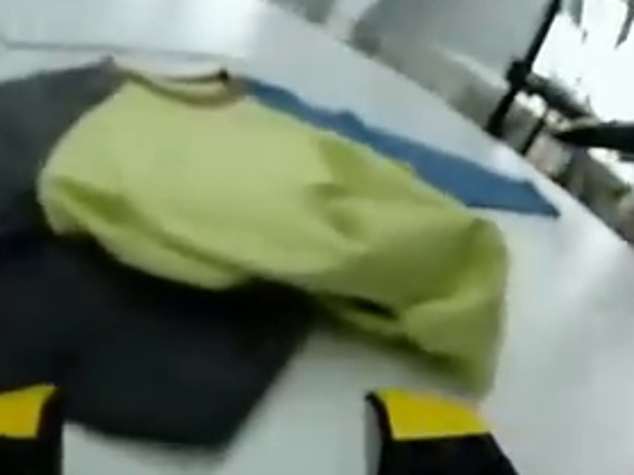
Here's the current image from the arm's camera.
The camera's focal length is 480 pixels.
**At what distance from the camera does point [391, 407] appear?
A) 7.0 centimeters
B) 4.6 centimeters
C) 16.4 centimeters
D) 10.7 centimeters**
D

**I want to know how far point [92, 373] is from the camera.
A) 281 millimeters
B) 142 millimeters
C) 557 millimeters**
B

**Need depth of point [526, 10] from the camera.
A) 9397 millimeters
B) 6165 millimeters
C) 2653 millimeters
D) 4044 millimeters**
D

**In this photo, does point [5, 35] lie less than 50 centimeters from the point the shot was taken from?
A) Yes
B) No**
A

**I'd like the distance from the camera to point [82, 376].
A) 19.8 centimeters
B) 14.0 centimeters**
B

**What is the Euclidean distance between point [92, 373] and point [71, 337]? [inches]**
0.6 inches

